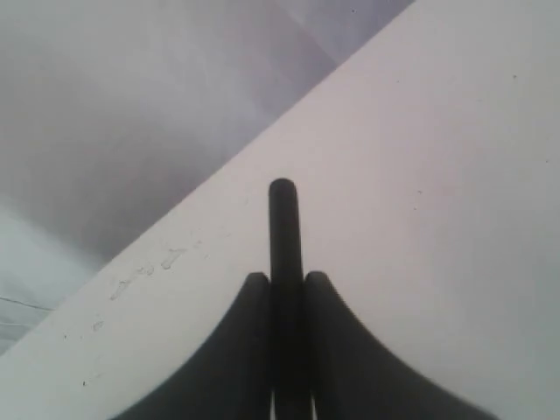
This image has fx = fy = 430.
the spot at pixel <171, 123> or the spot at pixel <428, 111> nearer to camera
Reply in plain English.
The closer one is the spot at pixel <428, 111>.
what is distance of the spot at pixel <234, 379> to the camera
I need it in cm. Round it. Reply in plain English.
Close to 7 centimetres.
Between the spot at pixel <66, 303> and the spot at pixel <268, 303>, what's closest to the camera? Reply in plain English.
The nearer one is the spot at pixel <268, 303>.
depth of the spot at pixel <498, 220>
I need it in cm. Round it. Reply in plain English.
The depth is 15 centimetres.
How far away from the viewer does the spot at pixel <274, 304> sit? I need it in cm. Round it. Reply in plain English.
Approximately 11 centimetres.
